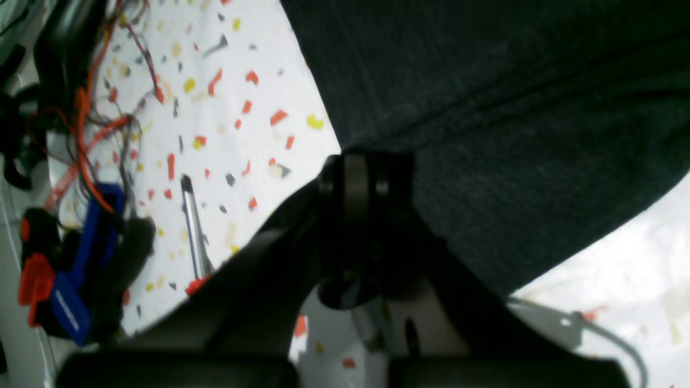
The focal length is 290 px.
### Please determine how far apart pixel (554, 65) and the screwdriver at pixel (194, 231) are. Use cm. Digits only.
21.7

### At what distance from the camera does pixel (554, 65) appear? Use cm. Digits only.
11.0

### Answer this for the image: the screwdriver at pixel (194, 231) closer to the camera than pixel (664, 68)? Return a boolean.
False

### Could you check which is nearer to the camera, pixel (671, 115) or pixel (212, 206)?
pixel (671, 115)

### Could you estimate how far pixel (308, 347) is from the camera? Use cm. Digits only.
15.8

